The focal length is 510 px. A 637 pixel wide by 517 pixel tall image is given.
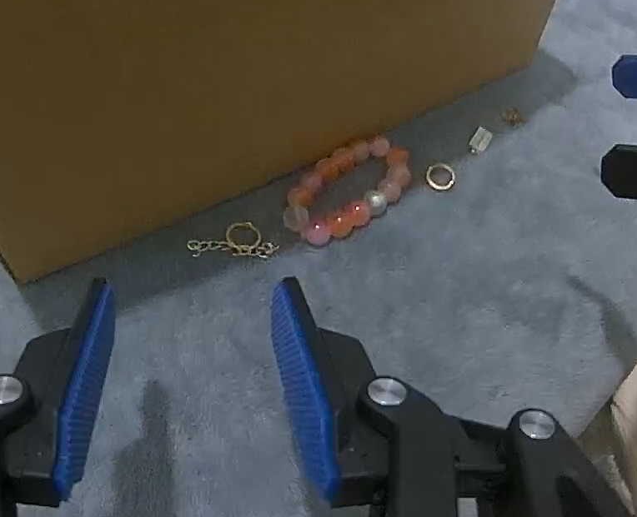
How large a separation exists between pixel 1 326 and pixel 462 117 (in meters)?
0.220

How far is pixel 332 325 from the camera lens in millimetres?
174

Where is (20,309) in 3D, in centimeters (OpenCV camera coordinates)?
(-10.3, 2.1, 15.9)

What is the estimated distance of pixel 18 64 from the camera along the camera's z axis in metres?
0.098

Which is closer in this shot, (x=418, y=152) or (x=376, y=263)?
(x=376, y=263)

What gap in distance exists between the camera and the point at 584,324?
18.6cm

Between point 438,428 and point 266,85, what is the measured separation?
0.117 metres

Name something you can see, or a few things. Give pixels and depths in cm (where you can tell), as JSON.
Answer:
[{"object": "bead bracelet", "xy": [347, 191]}, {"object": "cardboard box", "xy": [228, 44], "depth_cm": 13.1}]

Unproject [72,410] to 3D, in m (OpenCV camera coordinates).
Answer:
(-0.037, 0.025, 0.072)

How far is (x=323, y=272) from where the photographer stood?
0.185 meters

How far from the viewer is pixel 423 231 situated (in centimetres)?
20.0

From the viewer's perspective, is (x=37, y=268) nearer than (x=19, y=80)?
No

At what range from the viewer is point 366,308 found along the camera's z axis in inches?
7.07

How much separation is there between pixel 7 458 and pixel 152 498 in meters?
0.086

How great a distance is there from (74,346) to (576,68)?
12.50 inches

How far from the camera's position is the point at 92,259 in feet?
0.572

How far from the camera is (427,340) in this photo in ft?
0.575

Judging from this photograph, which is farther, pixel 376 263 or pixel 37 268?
pixel 376 263
